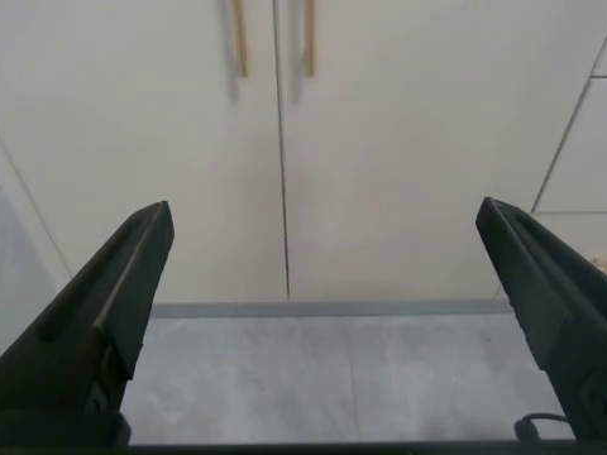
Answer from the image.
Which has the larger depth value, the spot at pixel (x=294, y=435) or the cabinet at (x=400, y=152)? The spot at pixel (x=294, y=435)
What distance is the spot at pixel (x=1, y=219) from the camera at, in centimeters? 62.2 cm
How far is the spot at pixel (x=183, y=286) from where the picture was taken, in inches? 30.2 in
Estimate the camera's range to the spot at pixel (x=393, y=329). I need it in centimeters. 88.4 cm
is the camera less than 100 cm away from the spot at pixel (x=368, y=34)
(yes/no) Yes
